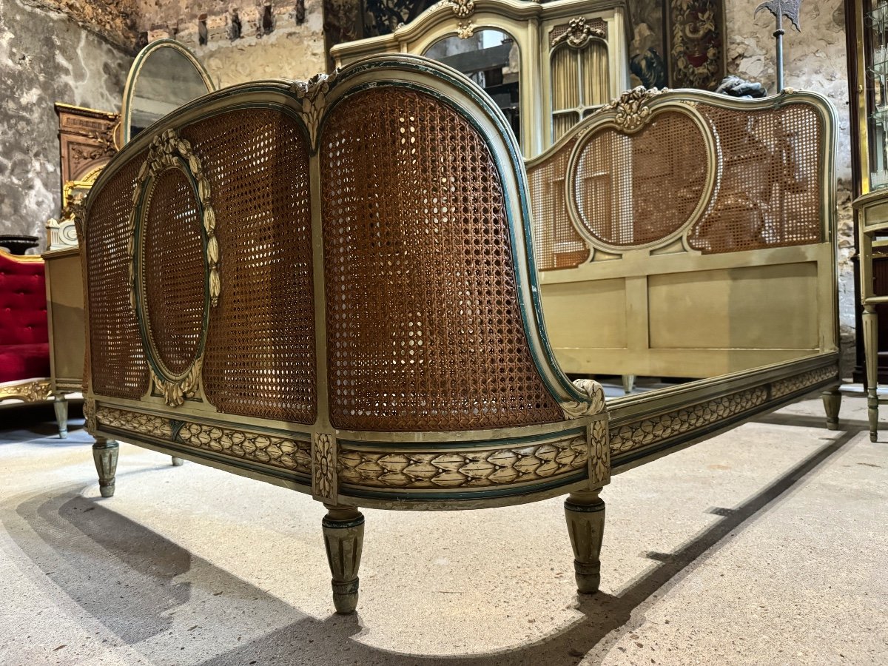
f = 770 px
- Where along the depth axis is the antique caned bed, counting from the camera?
- 1.44 metres
- distance from the carved corner block at [324, 467] to the oval cane medallion at [174, 271]?
- 0.75 metres
- Depth reading at the carved laurel wreath at [148, 169]?
- 1.99 metres
